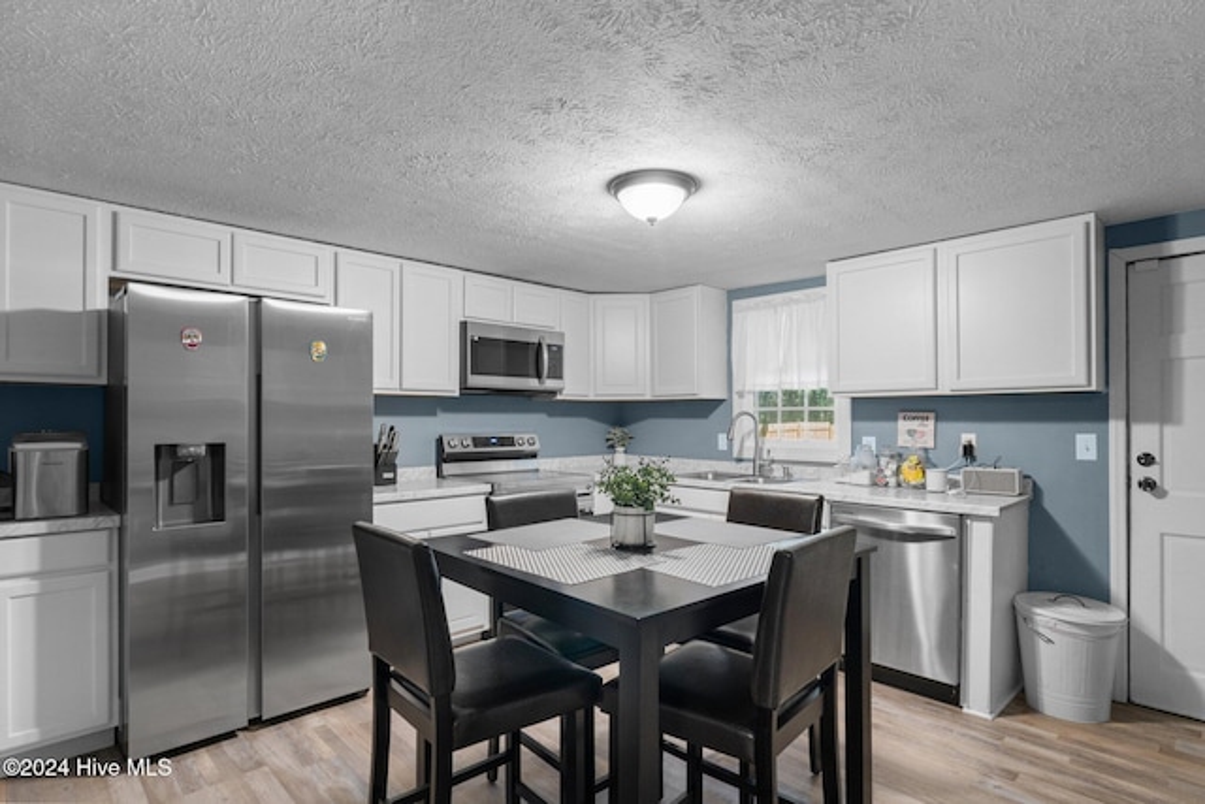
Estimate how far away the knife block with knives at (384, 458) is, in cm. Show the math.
Edge pixels: (385, 424), (385, 485)
Real size: about 33.8 cm
Size in pixels = 485 - 424 = 61 px
Focal length: about 670 px
Distance = focal length * real size / size in pixels = 670 * 33.8 / 61 = 371.2 cm
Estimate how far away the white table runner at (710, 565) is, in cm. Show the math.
Edge pixels: (646, 566), (769, 567)
Real size: about 33.7 cm
Size in pixels = sqrt((769 - 646)^2 + (567 - 566)^2) = 123 px
Distance = focal length * real size / size in pixels = 670 * 33.7 / 123 = 183.6 cm
